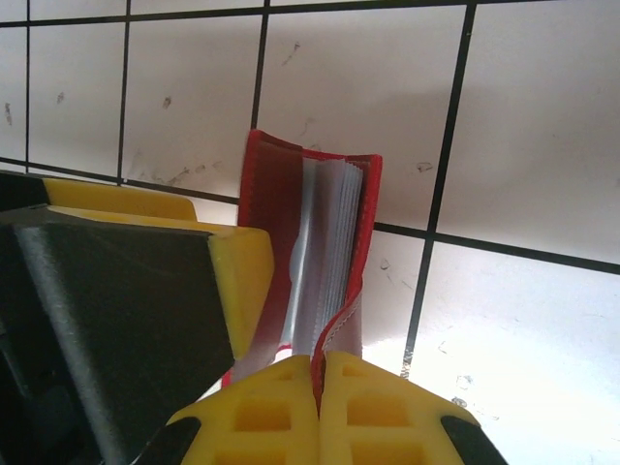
<question>Q: distance between the point at x=396, y=370 and the point at x=326, y=30? Use centimetres. Tell me briefly.</question>
<answer>It's about 16.8 cm.</answer>
<question>Find how much deeper the point at x=396, y=370 is than the point at x=554, y=305 in this image. Use centimetres. Tell me briefly.</question>
<answer>Around 3.0 cm deeper.</answer>
<question>Which has more distance from the camera: the point at x=326, y=30 or the point at x=544, y=89? Tell me briefly.</question>
<answer>Looks like the point at x=326, y=30.</answer>
<question>Find the depth of the point at x=81, y=350. Use centimetres. Tell me briefly.</question>
<answer>Roughly 7.6 cm.</answer>
<question>What is the Euclidean distance between the point at x=554, y=305 and the point at x=516, y=405? Use centimetres. Tell me briefly.</question>
<answer>Approximately 4.7 cm.</answer>
<question>Where along the depth axis is the point at x=389, y=279, counting from the camera? Use centimetres. Tell me briefly.</question>
<answer>18.2 cm or so.</answer>
<question>what is distance between the point at x=544, y=89 and the point at x=81, y=350
Use centimetres. Tell me briefly.</question>
<answer>~17.6 cm</answer>
